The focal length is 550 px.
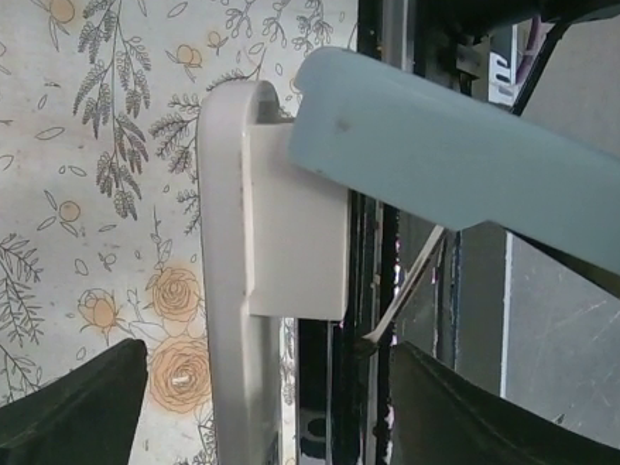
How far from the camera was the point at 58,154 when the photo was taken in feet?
0.794

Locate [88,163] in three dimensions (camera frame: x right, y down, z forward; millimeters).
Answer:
(-102, -32, 250)

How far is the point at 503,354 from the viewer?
1.434ft

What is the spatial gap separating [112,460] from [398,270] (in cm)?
27.9

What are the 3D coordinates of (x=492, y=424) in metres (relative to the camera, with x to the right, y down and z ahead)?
(0.029, 0.031, 0.088)

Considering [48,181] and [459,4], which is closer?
[48,181]

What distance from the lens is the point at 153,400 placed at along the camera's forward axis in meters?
0.263

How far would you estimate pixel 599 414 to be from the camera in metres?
0.534

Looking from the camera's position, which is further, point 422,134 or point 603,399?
point 603,399

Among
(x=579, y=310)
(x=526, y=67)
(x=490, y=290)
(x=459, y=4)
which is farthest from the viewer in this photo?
(x=579, y=310)

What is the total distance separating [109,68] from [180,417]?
174mm

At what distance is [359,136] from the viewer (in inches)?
3.97

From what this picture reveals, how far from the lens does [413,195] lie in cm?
10.3

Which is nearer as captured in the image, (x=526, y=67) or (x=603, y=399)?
(x=526, y=67)

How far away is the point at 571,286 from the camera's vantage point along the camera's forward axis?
50.3cm

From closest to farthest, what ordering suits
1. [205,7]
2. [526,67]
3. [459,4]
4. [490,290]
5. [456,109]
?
[456,109], [205,7], [459,4], [490,290], [526,67]

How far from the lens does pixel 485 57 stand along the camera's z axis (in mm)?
422

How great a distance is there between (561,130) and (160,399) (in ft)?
1.349

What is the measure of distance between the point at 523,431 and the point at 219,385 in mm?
59

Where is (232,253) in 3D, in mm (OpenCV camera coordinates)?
(-15, 4, 108)

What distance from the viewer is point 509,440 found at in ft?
0.263

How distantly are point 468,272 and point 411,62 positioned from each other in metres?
0.153
